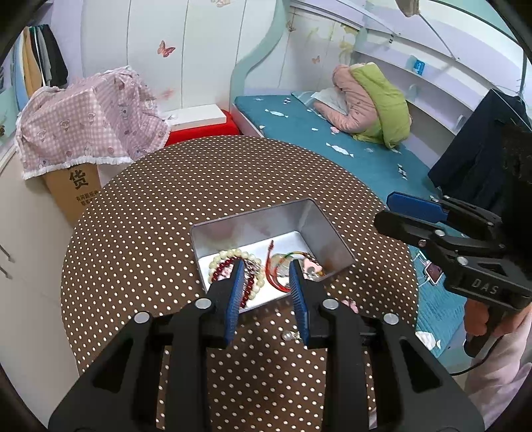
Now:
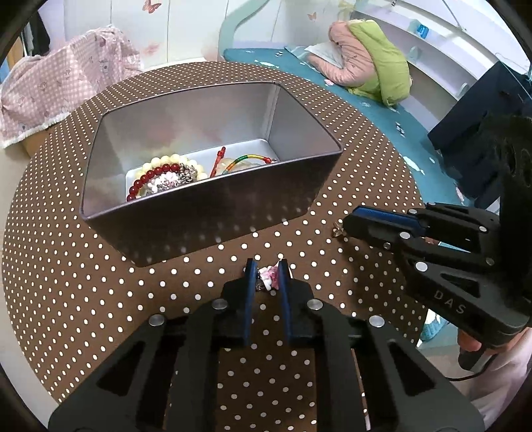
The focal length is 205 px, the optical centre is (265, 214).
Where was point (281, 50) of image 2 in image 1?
[288, 96]
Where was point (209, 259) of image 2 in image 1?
[272, 322]
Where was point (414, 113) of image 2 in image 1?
[414, 151]
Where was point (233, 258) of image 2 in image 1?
[287, 320]
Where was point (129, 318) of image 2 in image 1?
[220, 362]
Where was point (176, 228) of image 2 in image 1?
[262, 311]
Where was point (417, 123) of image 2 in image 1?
[418, 160]
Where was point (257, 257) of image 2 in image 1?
hidden
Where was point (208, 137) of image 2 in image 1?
[261, 235]
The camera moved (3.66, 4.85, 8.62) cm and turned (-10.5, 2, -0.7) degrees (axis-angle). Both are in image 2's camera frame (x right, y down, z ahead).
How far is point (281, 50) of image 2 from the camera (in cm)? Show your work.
Same point in image 1: (288, 96)
Lens distortion: too large to triangulate
Estimated depth ≈ 124.9 cm
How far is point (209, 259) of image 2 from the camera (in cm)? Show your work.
Same point in image 1: (272, 322)
Lens distortion: too large to triangulate
Estimated depth ≈ 13.3 cm
